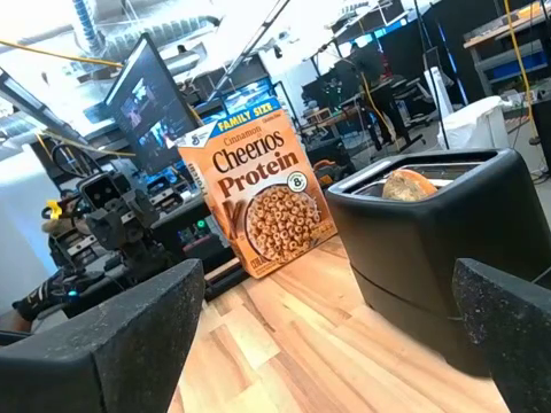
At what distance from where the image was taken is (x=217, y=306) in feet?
2.323

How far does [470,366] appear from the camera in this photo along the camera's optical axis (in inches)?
11.90

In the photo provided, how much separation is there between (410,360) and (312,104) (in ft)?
17.381

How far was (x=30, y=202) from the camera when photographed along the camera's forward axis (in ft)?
18.245

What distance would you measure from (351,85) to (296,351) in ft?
15.126

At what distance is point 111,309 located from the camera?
0.249 ft

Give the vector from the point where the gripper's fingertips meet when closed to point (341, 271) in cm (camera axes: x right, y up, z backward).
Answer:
(9.2, -8.7, -49.9)

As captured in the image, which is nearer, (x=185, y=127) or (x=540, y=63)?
(x=185, y=127)

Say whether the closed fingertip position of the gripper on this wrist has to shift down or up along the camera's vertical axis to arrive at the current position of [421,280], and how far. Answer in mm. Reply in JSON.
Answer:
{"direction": "down", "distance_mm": 44}

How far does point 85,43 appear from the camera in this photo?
13.796 ft

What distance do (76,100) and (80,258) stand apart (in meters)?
5.136

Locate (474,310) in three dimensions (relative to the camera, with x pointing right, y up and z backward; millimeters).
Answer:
(54, -28, -97)

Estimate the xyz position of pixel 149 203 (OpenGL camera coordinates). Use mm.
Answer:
(-194, 4, -593)

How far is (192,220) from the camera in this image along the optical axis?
1.205m

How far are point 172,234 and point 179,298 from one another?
108.3 cm

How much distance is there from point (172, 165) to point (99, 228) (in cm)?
91.7

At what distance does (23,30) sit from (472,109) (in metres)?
4.232

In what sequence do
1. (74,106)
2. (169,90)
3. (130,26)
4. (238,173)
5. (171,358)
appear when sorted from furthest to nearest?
1. (74,106)
2. (130,26)
3. (169,90)
4. (238,173)
5. (171,358)

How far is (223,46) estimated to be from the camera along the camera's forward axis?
519.0cm

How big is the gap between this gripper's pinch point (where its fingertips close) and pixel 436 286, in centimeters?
22.5

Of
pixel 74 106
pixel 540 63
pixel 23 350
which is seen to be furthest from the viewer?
pixel 74 106

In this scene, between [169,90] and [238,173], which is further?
[169,90]

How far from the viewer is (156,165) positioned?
1511 millimetres

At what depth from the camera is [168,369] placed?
8.5 centimetres

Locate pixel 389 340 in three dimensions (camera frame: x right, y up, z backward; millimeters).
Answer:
(125, -146, -398)

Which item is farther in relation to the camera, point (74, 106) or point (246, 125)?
point (74, 106)

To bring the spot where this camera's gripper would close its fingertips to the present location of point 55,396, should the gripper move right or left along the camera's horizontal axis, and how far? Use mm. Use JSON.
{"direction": "left", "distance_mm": 47}
